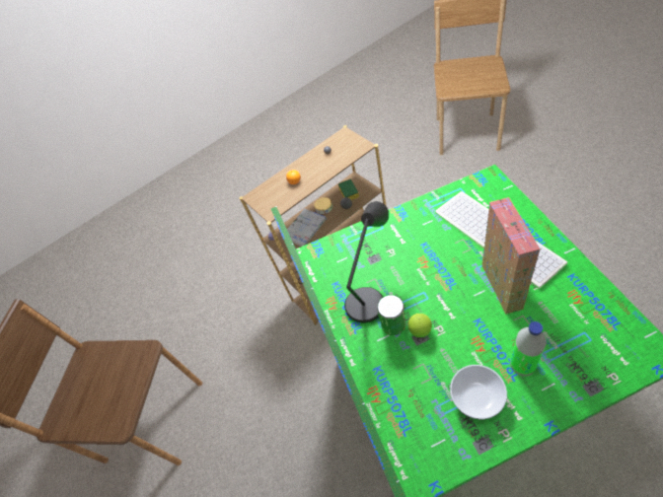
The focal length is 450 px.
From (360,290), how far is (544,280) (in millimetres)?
552

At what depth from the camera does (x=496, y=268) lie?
1.27 m

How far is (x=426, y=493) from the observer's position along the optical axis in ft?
3.50

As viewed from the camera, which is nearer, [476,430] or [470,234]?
[476,430]

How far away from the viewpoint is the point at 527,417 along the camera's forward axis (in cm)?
111.9

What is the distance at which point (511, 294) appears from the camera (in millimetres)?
1210

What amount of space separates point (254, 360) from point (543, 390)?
1609 millimetres

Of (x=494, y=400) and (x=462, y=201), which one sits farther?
(x=462, y=201)

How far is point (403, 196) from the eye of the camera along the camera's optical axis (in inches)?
115.35

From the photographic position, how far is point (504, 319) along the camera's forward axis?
128.7 centimetres

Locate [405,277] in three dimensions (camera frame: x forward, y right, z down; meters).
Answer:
(1.439, 0.239, 0.093)

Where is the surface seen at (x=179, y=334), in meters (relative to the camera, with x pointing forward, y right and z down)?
(2.617, -0.856, 0.487)

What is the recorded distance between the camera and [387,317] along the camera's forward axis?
1245 mm

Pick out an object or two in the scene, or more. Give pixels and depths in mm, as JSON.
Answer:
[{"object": "can", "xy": [392, 315], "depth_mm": 1245}, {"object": "box", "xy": [509, 254], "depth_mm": 1134}, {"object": "bowl", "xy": [478, 391], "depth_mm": 1177}, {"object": "bottle", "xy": [528, 349], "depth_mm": 1066}]

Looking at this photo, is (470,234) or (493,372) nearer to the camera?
(493,372)

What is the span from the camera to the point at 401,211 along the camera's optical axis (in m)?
1.61

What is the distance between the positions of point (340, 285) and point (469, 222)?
48.0cm

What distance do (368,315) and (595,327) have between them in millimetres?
635
